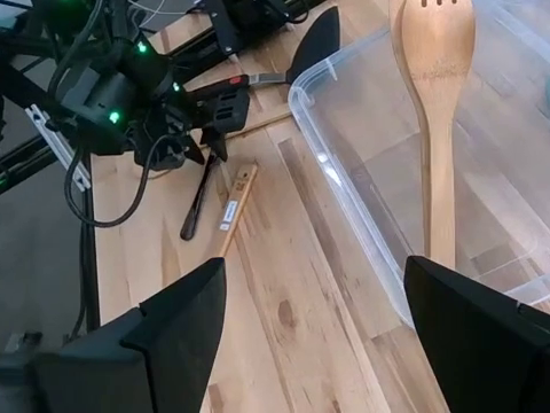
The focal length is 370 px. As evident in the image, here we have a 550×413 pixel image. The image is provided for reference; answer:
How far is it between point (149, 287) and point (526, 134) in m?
0.490

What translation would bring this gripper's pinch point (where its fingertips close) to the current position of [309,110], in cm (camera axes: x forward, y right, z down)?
(22.5, 1.8, -10.5)

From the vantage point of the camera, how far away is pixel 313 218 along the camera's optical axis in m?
0.448

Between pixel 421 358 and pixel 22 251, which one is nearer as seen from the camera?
pixel 421 358

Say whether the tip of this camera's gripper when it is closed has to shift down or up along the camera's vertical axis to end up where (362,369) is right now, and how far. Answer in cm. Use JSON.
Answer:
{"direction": "down", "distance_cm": 14.1}

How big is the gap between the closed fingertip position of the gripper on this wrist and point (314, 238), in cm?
33.0

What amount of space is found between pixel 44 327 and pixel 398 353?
6.016ft

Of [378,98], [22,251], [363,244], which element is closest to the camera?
[363,244]

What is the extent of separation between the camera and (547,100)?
396mm

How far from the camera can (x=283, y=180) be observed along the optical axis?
48.8 cm

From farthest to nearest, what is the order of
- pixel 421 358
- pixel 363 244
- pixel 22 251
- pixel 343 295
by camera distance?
pixel 22 251, pixel 343 295, pixel 421 358, pixel 363 244

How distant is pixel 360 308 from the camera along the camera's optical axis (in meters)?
0.383

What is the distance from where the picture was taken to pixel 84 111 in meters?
0.339

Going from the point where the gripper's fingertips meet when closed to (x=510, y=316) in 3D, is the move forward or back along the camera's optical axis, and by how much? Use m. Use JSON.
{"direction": "back", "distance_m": 0.041}

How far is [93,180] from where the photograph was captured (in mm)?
637

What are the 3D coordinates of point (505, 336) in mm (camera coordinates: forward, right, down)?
(64, 41, 23)

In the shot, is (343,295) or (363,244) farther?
(343,295)

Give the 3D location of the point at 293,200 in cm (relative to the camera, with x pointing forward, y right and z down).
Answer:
(46.9, 2.4, -0.8)

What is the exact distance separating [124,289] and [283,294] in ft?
0.771

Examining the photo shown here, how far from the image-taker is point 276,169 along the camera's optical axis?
0.500 metres

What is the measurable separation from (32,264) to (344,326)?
202.7 cm

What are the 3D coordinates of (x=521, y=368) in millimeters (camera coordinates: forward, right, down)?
(60, 41, 27)

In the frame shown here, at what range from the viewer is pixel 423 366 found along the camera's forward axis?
1.114 ft

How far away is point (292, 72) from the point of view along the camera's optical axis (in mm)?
548

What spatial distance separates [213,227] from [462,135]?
32.7 centimetres

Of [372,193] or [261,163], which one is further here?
[261,163]

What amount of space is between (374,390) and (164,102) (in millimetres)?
366
